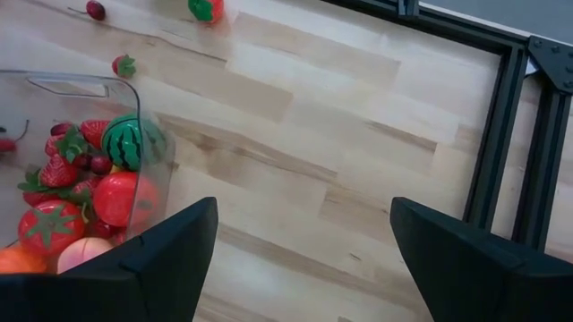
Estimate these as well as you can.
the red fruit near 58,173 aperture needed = 3.1 centimetres.
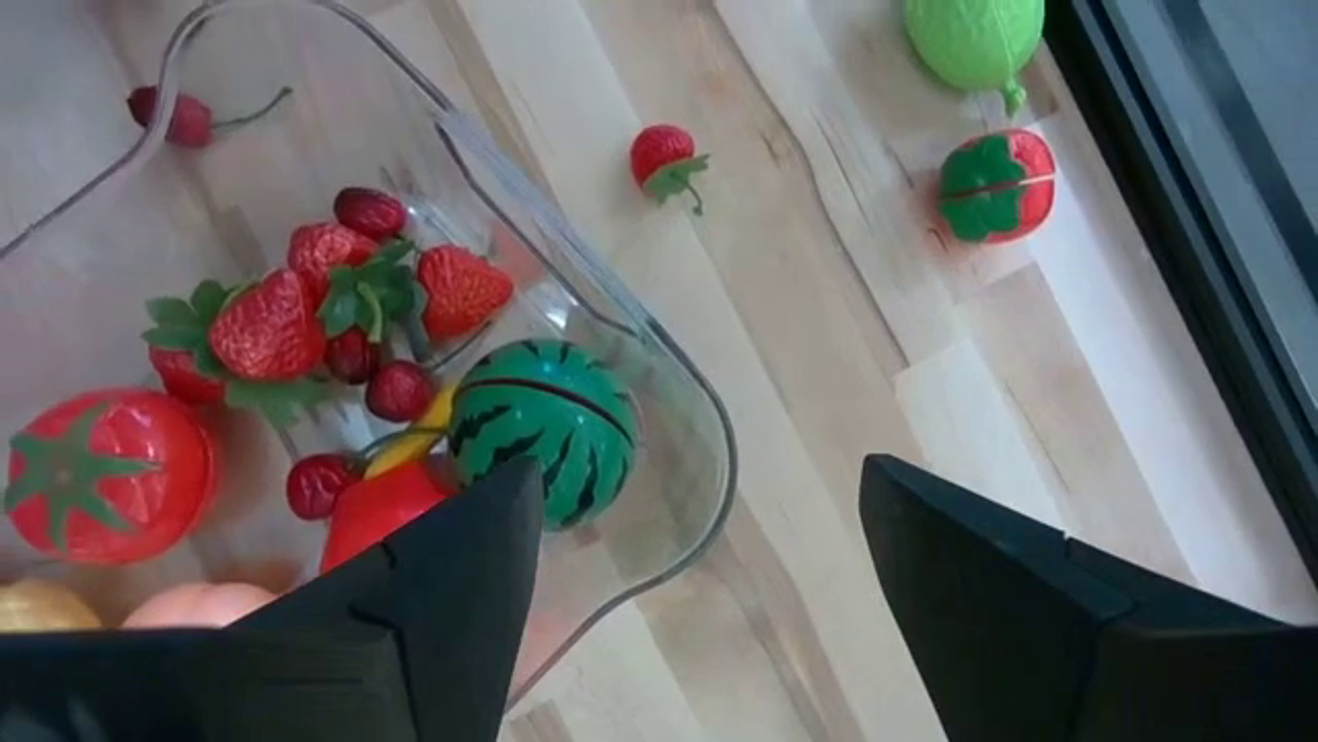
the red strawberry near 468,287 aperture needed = 3.0 centimetres.
